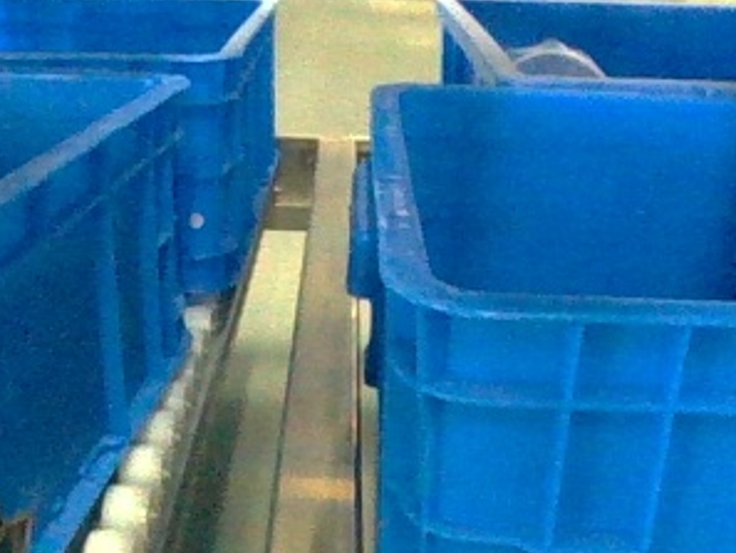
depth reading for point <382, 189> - 35 cm
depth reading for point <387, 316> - 28 cm
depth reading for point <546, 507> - 28 cm
